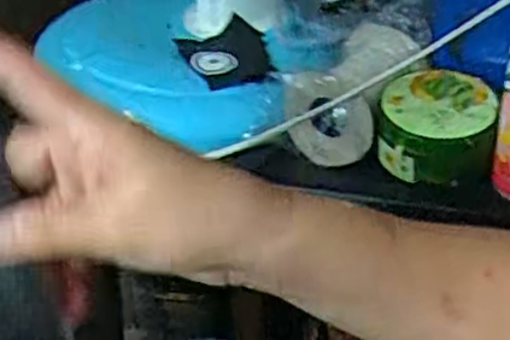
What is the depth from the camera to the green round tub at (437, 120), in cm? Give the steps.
Opposite edges: (377, 127), (496, 127)
Real size across the line of sight ≈ 10.1 cm
Size in the image = 496 − 377 = 119 px
Focal length ≈ 760 px
Distance = focal length × real size ÷ size in the image = 760 × 10.1 ÷ 119 = 64.5 cm
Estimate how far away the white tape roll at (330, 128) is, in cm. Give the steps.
Opposite edges: (329, 75), (329, 167)
Real size across the line of sight ≈ 7.9 cm
Size in the image = 167 − 75 = 92 px
Distance = focal length × real size ÷ size in the image = 760 × 7.9 ÷ 92 = 65.3 cm
